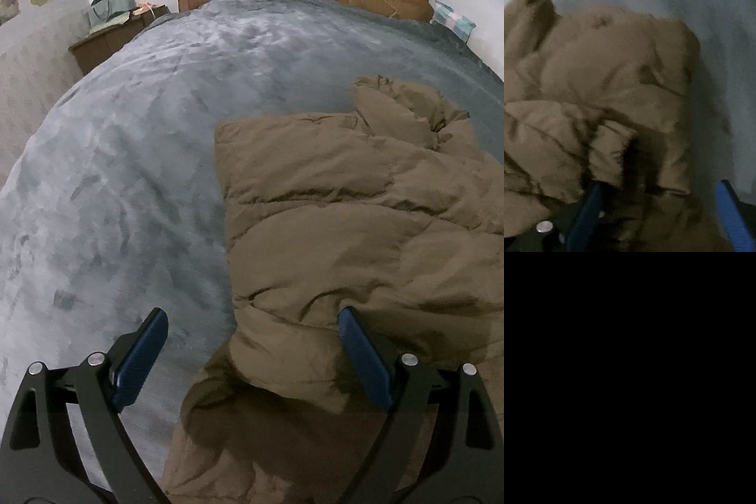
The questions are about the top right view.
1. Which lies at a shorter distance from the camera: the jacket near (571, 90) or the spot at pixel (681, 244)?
The spot at pixel (681, 244).
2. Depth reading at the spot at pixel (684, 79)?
6 inches.
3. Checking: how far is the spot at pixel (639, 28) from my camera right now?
6 inches.
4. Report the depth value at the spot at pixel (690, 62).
6 inches.
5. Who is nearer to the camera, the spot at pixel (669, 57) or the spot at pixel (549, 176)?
The spot at pixel (549, 176).
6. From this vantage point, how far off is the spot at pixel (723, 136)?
6 inches.
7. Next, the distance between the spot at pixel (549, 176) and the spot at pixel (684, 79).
4 inches.
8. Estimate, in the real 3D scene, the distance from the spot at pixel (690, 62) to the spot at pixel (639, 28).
2 inches.
